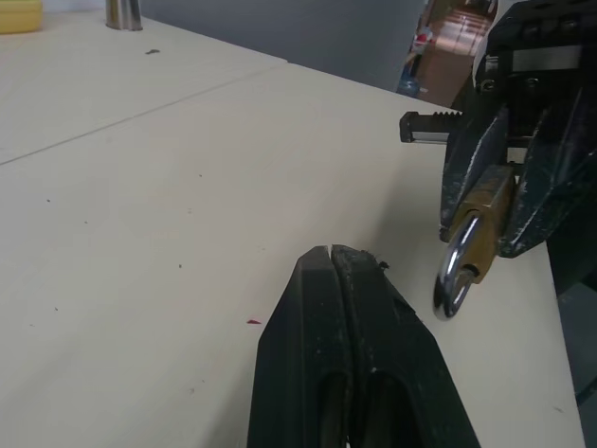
### How much distance separates the camera from the point at <332, 219>? I need it in mm.
Roughly 267 mm.

### How much distance separates the camera from the point at <474, 277>? I need it in mm.
Roughly 104 mm.

### How much distance separates the camera from the point at <379, 341>? I need it in mm.
Roughly 62 mm.

